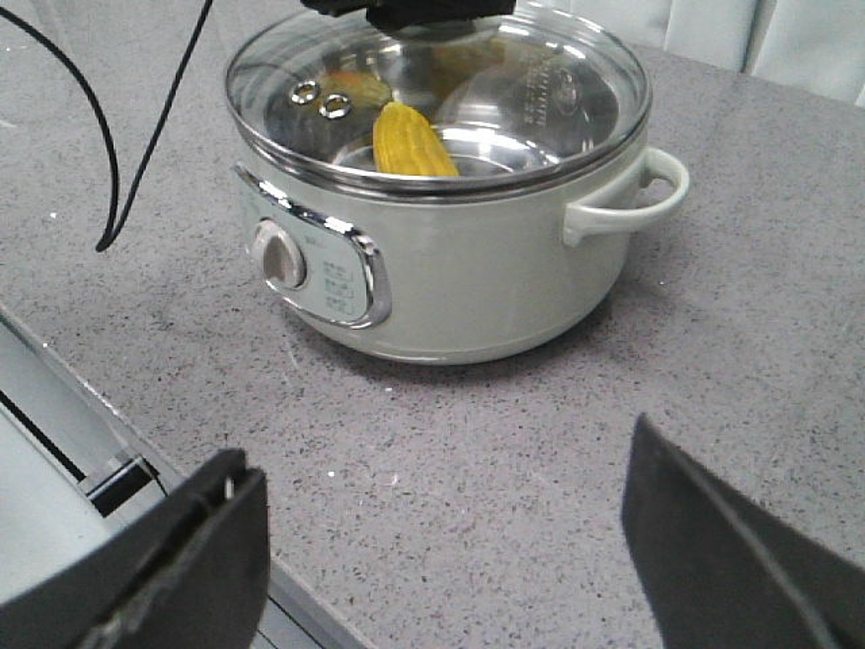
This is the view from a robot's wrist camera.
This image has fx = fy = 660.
Query: Okay so which is closer to the fingers, the pot handle located at 587,219 or the corn located at 407,145?
1: the corn
2: the pot handle
Result: 2: the pot handle
